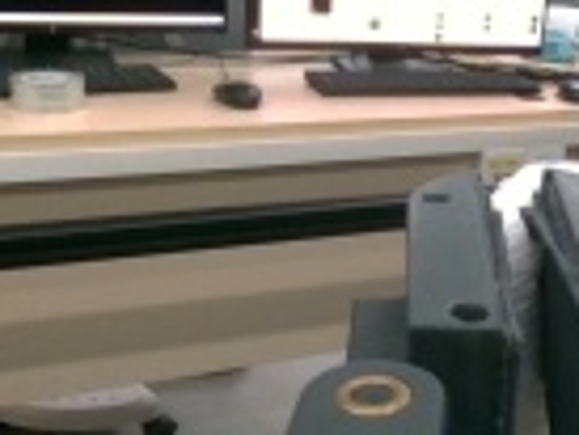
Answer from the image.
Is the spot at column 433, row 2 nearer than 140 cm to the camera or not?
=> no
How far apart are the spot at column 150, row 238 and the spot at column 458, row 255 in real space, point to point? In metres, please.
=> 0.942 m
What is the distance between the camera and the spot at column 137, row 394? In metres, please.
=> 1.828 m
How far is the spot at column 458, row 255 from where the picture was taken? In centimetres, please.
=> 8.6 cm
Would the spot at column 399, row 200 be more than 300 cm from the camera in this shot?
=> no
